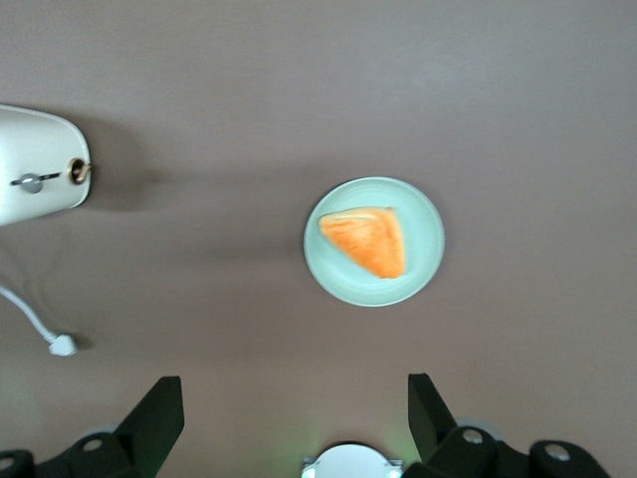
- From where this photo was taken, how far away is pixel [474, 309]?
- 60.3 centimeters.
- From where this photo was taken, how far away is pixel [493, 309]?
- 60.1 centimeters.
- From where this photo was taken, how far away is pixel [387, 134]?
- 53.4 centimeters.
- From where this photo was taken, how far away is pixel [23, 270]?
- 64.4 centimeters.
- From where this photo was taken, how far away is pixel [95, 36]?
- 52.4 centimeters.
